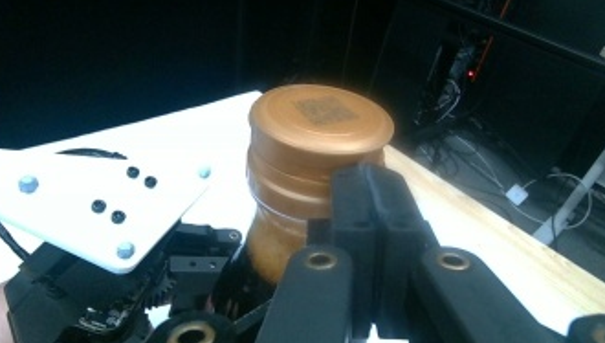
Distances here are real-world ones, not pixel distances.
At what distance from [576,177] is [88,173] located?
1.68 m

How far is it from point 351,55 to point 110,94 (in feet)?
2.48

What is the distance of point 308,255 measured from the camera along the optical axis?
73 mm

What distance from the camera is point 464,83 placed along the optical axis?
1788 millimetres

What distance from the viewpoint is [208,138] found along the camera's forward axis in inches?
19.97

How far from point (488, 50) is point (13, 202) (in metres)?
1.94

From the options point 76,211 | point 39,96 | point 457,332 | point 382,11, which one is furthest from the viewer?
point 382,11

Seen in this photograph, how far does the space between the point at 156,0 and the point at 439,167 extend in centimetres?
121.9

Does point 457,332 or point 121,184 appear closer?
point 457,332

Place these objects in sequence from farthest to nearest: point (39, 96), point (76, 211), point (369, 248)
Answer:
point (39, 96) > point (76, 211) > point (369, 248)

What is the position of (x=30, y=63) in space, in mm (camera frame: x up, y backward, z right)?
(217, -846, -545)

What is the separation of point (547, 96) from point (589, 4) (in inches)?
13.32

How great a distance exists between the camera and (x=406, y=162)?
56.0 cm

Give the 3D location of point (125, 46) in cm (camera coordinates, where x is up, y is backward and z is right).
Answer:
(28.9, -96.6, -40.9)

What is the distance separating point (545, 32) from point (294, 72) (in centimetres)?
101.7

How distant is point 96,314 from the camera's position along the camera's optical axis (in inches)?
5.92

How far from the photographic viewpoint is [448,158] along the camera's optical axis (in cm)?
172.8

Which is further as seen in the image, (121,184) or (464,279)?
(121,184)

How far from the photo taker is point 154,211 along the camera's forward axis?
0.458 feet

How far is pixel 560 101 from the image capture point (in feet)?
4.71

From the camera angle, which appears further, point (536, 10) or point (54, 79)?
point (536, 10)

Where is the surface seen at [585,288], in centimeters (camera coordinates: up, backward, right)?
(-12.9, -41.0, 31.2)

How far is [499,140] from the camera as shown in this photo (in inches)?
67.83
